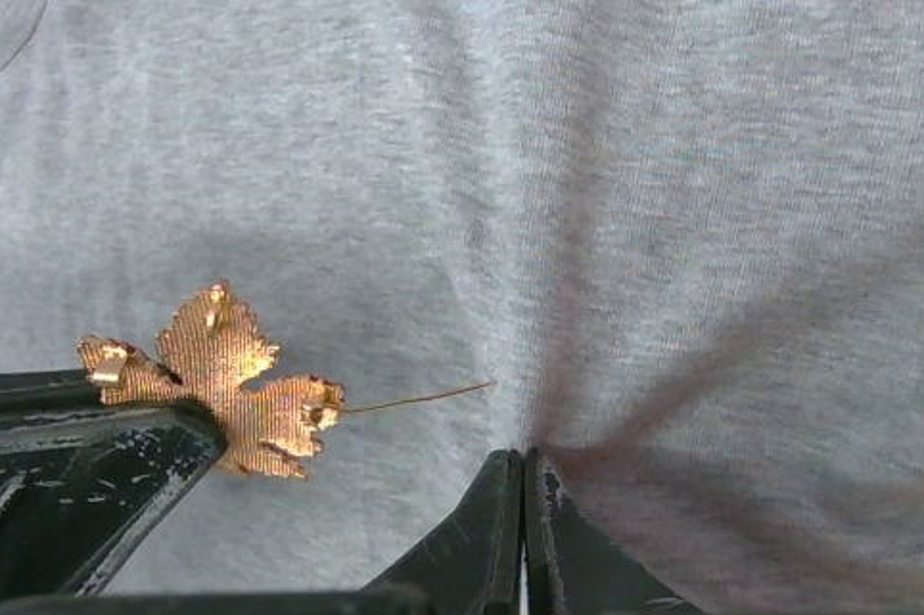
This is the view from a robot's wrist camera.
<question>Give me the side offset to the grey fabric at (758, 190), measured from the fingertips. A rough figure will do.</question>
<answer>right: 4 cm</answer>
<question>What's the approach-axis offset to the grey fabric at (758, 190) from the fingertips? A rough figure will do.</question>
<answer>about 4 cm</answer>
